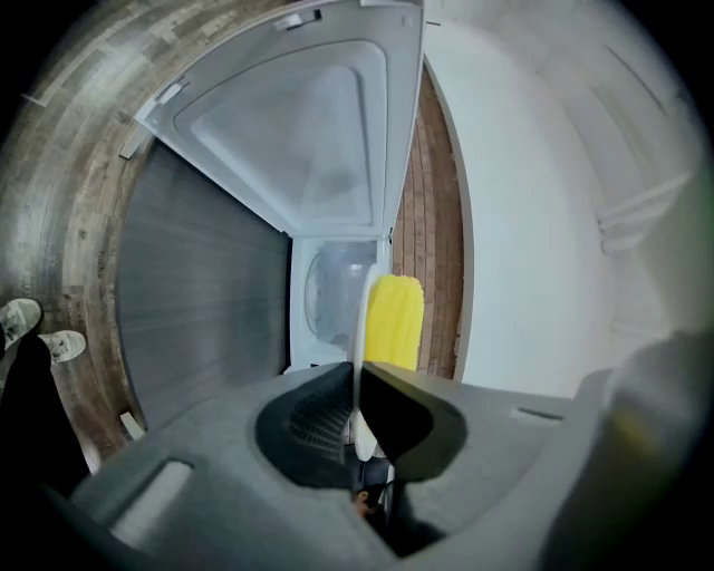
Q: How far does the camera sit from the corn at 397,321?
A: ~13.4 centimetres
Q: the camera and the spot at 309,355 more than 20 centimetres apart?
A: Yes
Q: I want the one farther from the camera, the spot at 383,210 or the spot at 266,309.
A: The spot at 266,309
